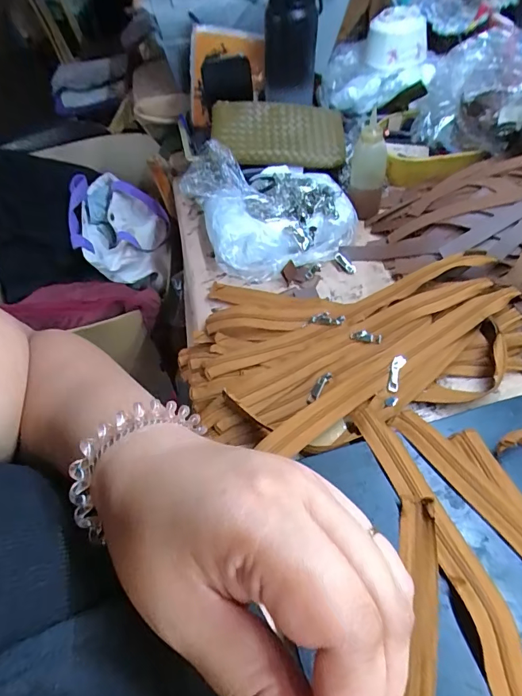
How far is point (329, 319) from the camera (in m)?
0.518
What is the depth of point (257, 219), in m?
0.561
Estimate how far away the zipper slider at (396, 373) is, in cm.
45.8
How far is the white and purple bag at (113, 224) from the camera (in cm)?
82.1
